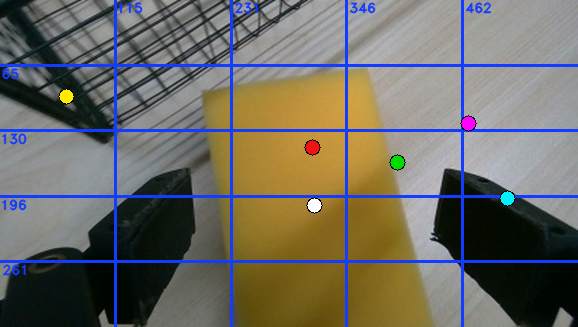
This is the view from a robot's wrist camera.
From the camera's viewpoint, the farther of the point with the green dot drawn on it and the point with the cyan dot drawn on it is the point with the green dot drawn on it.
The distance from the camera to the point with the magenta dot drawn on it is 16 cm.
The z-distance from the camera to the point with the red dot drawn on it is 12 cm.
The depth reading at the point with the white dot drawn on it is 11 cm.
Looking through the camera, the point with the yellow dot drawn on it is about 14 cm away.
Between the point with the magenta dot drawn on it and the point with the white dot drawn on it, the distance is 10 cm.
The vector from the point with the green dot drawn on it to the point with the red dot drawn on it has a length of 6 cm.
